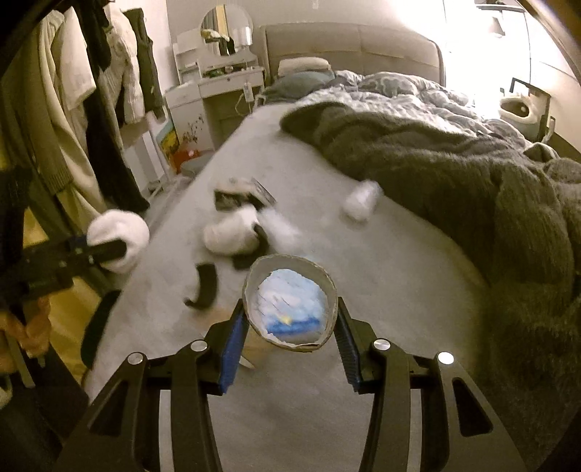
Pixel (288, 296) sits 18.6 cm from the camera.
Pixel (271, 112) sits 81.8 cm from the camera.
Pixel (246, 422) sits 12.1 cm from the camera.
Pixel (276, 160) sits 42.7 cm from the camera.
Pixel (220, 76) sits 122.4 cm from the camera.
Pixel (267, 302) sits 18.1 cm from the camera.
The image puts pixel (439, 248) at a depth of 21.5 cm.
